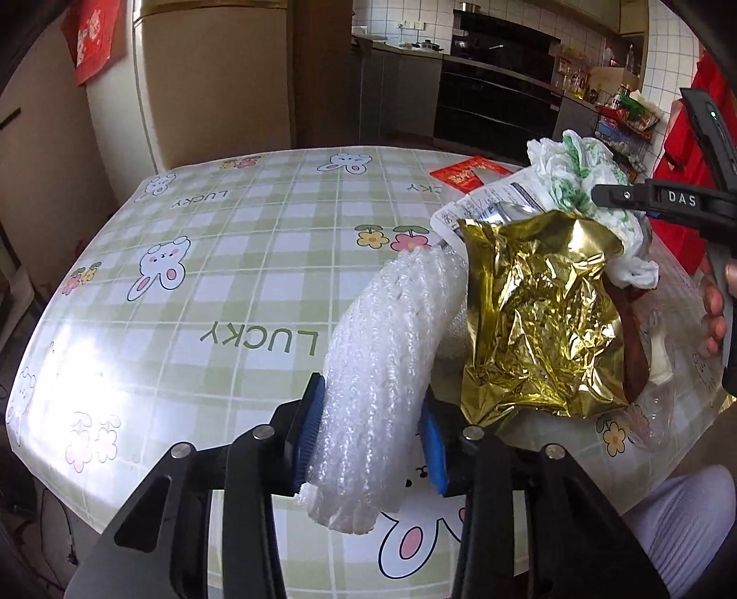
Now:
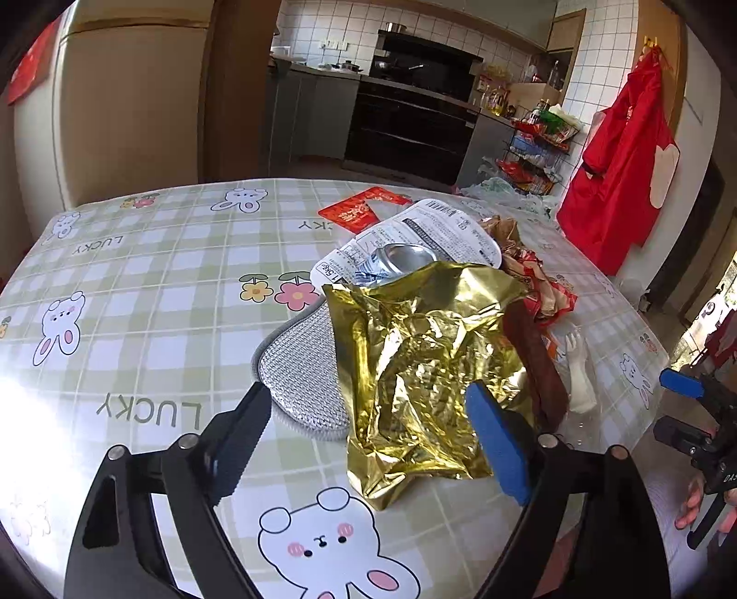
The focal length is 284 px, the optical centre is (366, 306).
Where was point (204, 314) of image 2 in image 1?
[321, 255]
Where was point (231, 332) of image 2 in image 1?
[349, 272]
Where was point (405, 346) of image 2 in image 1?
[524, 283]
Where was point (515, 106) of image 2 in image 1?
[597, 90]
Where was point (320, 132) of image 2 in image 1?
[407, 110]
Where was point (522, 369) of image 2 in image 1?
[618, 318]
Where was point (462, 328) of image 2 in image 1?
[573, 272]
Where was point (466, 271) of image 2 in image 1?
[577, 222]
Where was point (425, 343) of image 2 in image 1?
[542, 282]
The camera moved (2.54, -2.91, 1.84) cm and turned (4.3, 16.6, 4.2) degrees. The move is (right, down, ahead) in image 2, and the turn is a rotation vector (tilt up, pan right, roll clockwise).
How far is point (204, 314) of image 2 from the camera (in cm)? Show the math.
Match in image 1: (321, 255)
Lens distortion: too large to triangulate
Depth ≈ 21.6 cm
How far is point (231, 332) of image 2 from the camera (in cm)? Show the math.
Match in image 1: (349, 272)
Lens distortion: too large to triangulate
Depth ≈ 21.0 cm
